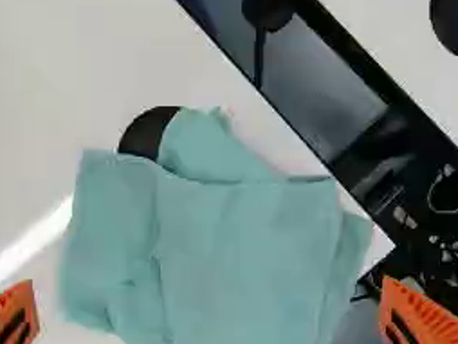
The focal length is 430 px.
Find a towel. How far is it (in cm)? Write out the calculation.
Location: (213, 260)
Edge pixels: (78, 179), (339, 320)
Size in pixels = √((339 − 78)² + (320 − 179)²) = 297 px
Actual size ≈ 24.6 cm
Distance from the camera = focal length × actual size ÷ size in pixels = 430 × 24.6 ÷ 297 = 35.6 cm
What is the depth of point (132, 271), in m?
0.34
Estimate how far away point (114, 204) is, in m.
0.35
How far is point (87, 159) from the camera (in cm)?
36.8
